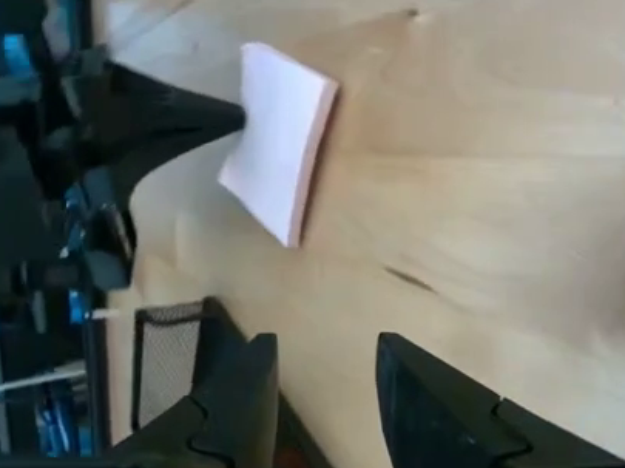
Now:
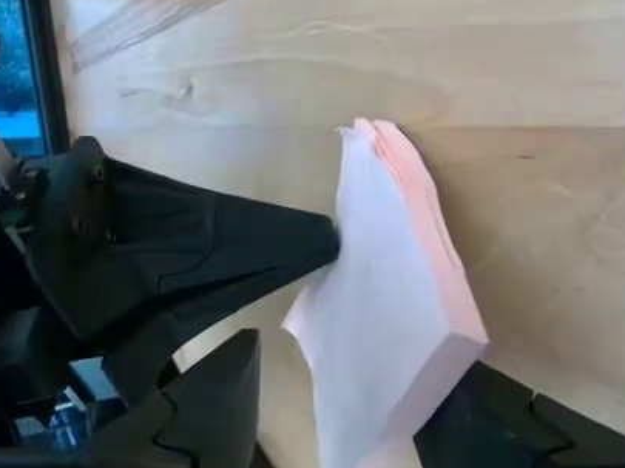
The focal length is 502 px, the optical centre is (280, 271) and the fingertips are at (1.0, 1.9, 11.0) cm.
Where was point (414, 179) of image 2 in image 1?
[288, 59]
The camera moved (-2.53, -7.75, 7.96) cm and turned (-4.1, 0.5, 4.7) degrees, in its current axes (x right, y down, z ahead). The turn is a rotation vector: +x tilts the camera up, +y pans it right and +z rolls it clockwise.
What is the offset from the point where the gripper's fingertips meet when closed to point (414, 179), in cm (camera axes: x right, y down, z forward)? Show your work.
Match in image 1: (288, 59)
Lens distortion: small
Without the rotation = (288, 59) rotated by (4.1, -0.5, -4.7) degrees = (264, 16)
Disparity in y = 16 - 179 = -163 px
Pixels from centre = 16 - 271 = -255 px
Depth = (focal length · move down - pixels from centre · move ahead) / disparity = (502 · (-7.75) - (-255) · 7.96) / (-163) = (-3890.5 - (-2029.8)) / (-163) = -1860.7 / (-163) = 11.4 cm
Right of the camera = (x - centre x) · depth / focal length = (414 - 280) · 11.4 / 502 = 3.0 cm
Down from the camera = (y - centre y) · depth / focal length = (179 - 271) · 11.4 / 502 = -2.1 cm
Offset = (right, down, depth) - fingertips = (3.0, -2.1, 11.4) - (1.0, 1.9, 11.0) = (2.0, -4.0, 0.4) cm
Is that point where the fingertips would close? no
